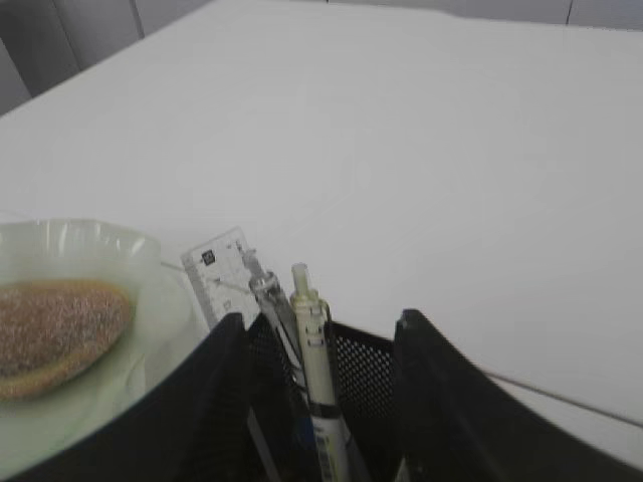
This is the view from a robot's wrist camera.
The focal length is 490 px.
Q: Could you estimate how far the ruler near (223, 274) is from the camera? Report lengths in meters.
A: 0.185 meters.
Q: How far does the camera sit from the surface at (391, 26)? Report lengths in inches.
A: The depth is 29.0 inches.
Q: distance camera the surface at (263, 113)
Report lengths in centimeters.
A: Around 56.2 centimeters.
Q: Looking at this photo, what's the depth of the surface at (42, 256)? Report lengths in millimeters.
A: That's 344 millimeters.
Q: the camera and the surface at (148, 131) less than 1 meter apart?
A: yes
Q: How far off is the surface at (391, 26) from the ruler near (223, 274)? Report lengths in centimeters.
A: approx 64.9 centimeters
